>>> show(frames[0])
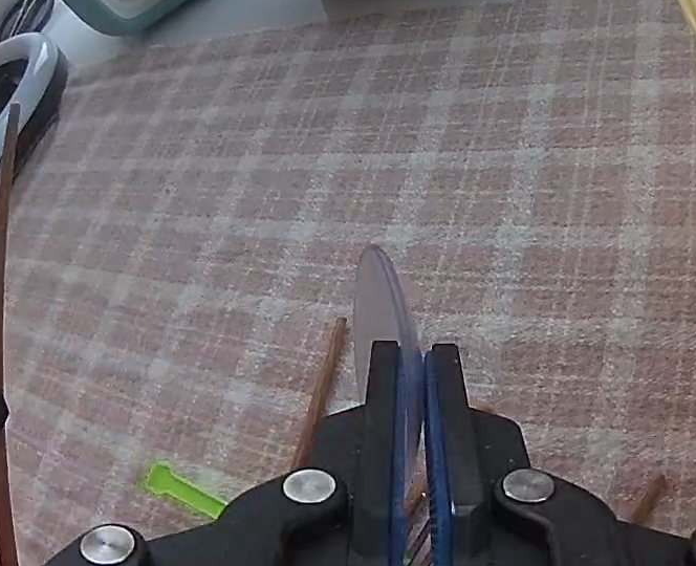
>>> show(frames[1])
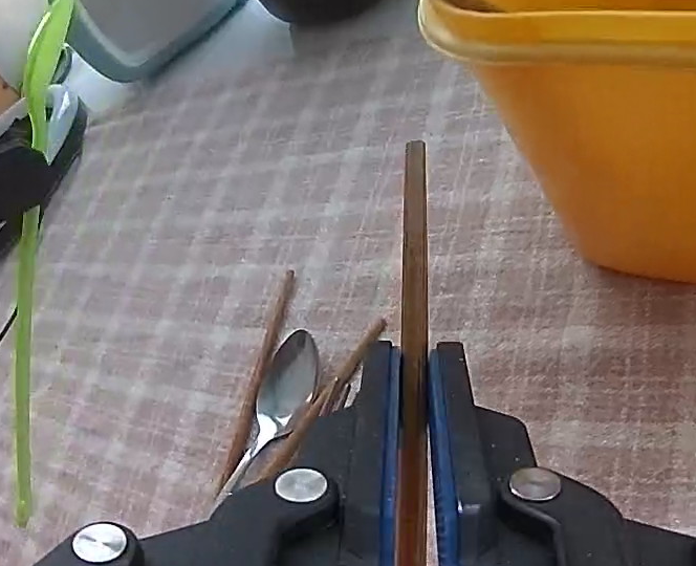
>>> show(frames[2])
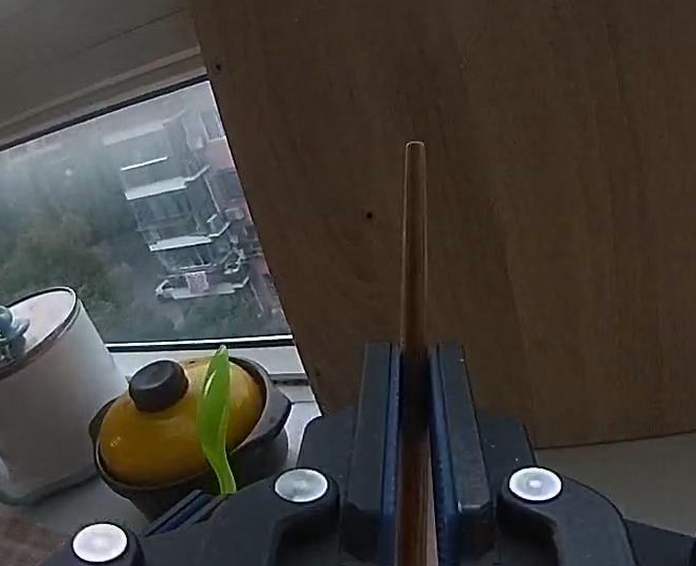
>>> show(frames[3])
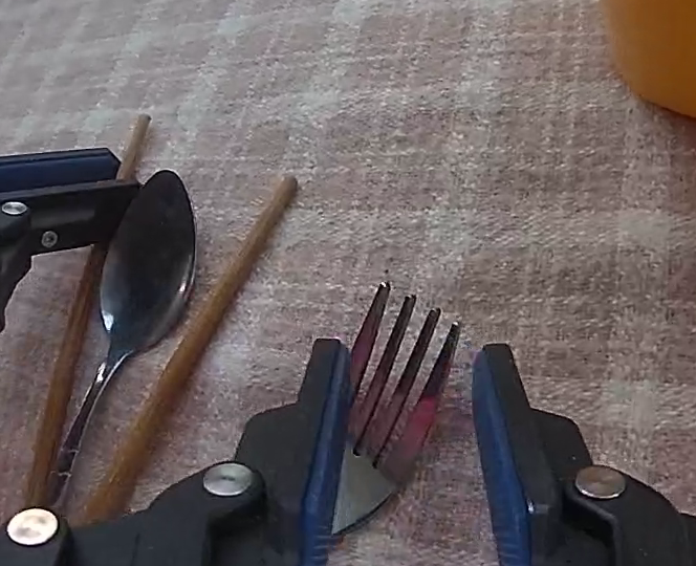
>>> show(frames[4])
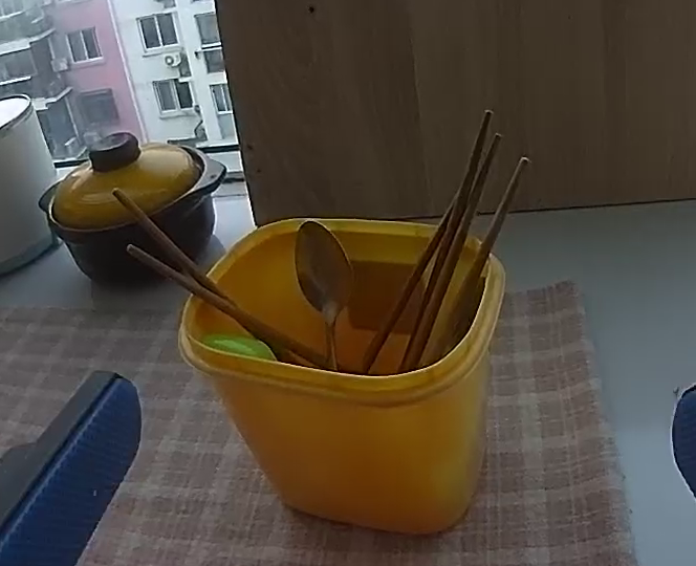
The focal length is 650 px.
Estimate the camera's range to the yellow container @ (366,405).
around 10.1 in
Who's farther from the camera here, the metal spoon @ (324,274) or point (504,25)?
point (504,25)
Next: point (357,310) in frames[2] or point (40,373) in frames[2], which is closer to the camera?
point (357,310) in frames[2]
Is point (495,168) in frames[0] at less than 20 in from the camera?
yes
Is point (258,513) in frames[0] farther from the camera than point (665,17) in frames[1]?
no
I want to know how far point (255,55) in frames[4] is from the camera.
around 22.0 in
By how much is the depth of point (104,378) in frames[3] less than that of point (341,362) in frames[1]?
4.9 in
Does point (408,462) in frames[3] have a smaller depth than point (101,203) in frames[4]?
yes
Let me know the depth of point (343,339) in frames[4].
around 15.6 in
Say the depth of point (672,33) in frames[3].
around 4.5 in
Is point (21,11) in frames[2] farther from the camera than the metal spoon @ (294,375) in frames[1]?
yes
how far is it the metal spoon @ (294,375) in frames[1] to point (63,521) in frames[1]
around 7.0 in
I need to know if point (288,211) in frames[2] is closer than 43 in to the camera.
yes
